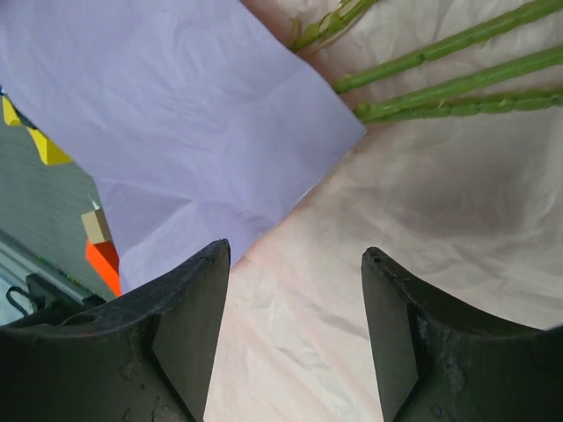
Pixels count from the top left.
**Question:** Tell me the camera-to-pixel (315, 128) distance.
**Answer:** 15.0 cm

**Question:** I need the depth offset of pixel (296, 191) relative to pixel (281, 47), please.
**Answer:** 2.8 cm

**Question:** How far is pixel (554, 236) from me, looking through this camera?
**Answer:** 11.9 cm

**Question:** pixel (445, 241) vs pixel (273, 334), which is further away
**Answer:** pixel (273, 334)

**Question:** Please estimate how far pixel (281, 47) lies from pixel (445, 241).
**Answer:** 9.7 cm

